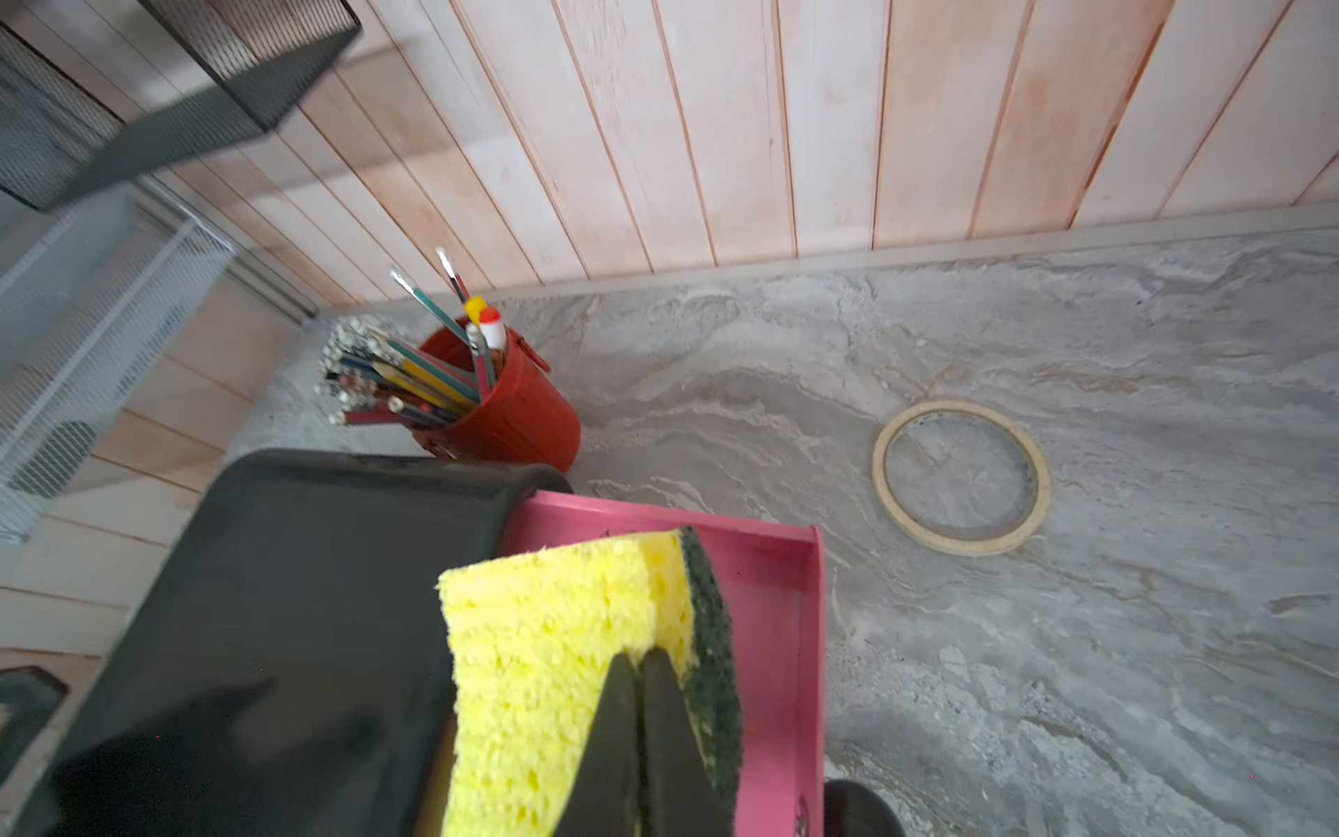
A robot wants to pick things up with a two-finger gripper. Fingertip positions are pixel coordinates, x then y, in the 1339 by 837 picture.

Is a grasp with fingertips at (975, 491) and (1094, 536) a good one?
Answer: Yes

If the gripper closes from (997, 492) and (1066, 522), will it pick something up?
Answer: Yes

